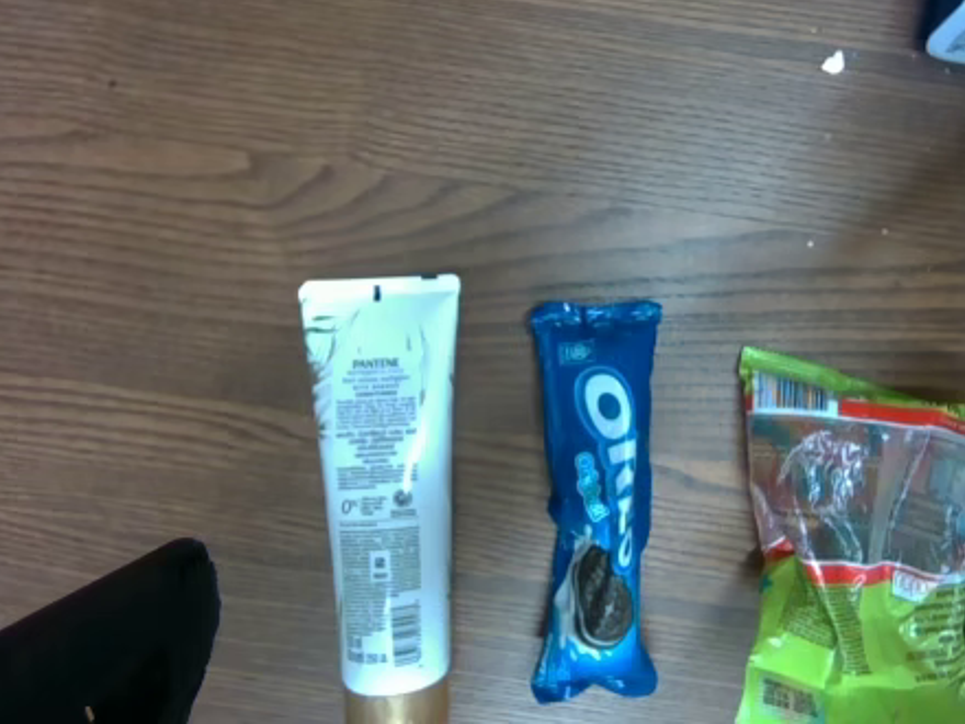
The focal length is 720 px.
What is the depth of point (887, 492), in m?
0.324
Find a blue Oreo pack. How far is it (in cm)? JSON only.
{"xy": [595, 338], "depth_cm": 32.9}
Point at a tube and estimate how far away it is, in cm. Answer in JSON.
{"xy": [376, 321], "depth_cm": 33.9}
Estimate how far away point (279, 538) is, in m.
0.356
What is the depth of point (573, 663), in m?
0.329
